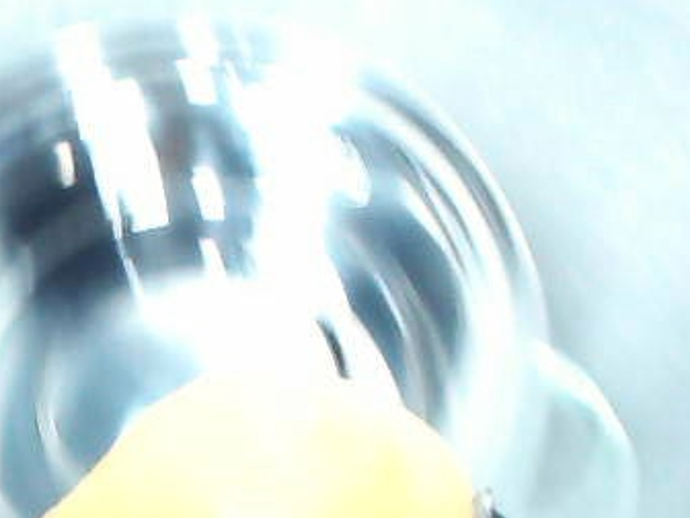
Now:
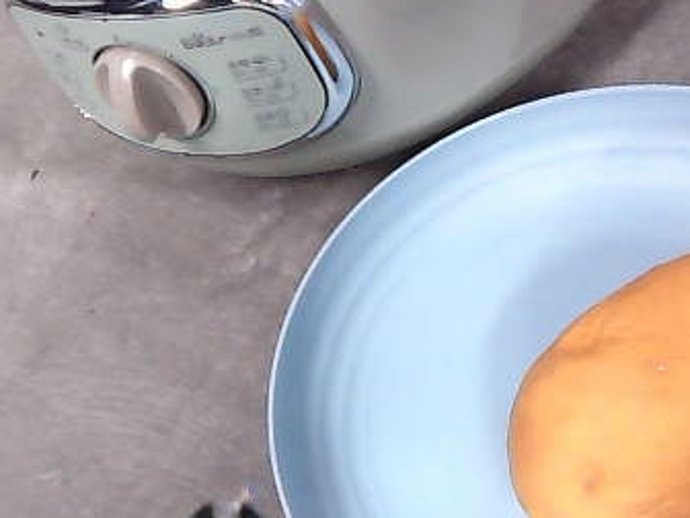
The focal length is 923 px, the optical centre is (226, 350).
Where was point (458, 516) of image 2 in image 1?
out of view
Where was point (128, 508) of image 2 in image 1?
out of view
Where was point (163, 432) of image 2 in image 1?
out of view
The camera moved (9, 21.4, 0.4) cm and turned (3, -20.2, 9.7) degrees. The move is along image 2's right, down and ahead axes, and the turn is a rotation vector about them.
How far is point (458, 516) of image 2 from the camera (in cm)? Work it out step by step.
Match in image 1: out of view, so can't triangulate
Depth by eye ≈ 28.9 cm
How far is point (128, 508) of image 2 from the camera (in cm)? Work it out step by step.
Match in image 1: out of view, so can't triangulate
Depth by eye ≈ 34.3 cm
